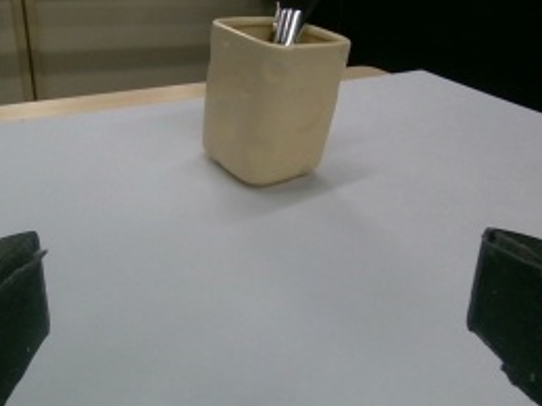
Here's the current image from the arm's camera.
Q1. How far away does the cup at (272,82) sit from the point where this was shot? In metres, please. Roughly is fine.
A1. The z-distance from the camera to the cup at (272,82) is 0.30 m.

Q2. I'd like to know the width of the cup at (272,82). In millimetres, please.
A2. The estimated width of the cup at (272,82) is 96 mm.

